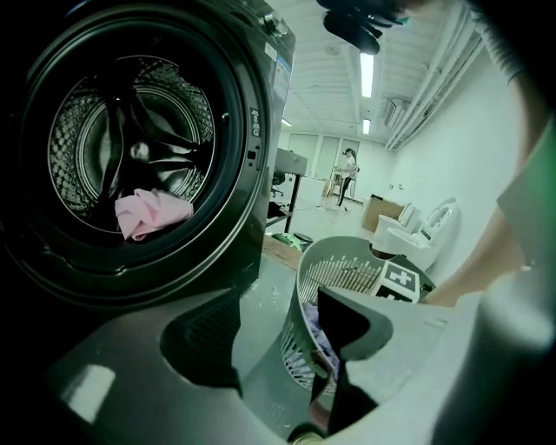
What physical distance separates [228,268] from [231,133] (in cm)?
30.0

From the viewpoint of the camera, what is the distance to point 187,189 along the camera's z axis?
523mm

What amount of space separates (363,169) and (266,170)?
511.3 cm

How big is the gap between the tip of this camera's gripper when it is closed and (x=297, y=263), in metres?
0.57

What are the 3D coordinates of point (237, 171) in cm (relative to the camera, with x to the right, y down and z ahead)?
(-8.4, -10.3, 24.3)

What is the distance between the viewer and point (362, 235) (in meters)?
1.91

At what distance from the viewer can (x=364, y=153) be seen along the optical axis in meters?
3.91

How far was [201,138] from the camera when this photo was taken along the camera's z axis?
1.495 ft

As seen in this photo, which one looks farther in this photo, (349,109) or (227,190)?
(349,109)

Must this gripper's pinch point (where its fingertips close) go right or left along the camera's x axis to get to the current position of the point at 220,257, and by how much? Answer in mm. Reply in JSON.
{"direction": "left", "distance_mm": 138}

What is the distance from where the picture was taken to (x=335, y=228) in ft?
6.42

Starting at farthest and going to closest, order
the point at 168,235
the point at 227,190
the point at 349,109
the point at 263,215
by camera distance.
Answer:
the point at 349,109, the point at 263,215, the point at 227,190, the point at 168,235

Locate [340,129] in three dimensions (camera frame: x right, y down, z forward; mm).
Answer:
(2188, -3396, 3851)

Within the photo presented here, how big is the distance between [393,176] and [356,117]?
2.22 meters

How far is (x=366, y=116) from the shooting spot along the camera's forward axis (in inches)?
101.19

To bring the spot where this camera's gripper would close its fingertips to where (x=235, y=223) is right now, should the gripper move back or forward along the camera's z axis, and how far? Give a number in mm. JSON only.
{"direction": "forward", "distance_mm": 173}

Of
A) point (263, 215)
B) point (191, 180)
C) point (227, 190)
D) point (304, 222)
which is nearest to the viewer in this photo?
point (227, 190)

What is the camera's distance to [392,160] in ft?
11.10

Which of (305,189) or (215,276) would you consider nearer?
(215,276)

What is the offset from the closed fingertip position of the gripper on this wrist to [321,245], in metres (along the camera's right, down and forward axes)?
(0.088, -0.003, 0.180)

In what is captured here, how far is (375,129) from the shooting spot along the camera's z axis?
9.779ft

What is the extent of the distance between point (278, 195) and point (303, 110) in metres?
2.99

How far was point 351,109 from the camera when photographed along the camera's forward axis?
253.7 centimetres

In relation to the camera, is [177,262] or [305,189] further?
[305,189]

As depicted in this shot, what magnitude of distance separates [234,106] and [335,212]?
2.97 m

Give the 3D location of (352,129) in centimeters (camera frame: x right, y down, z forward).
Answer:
(249.9, -324.3, 362.1)

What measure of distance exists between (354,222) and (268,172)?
8.369 feet
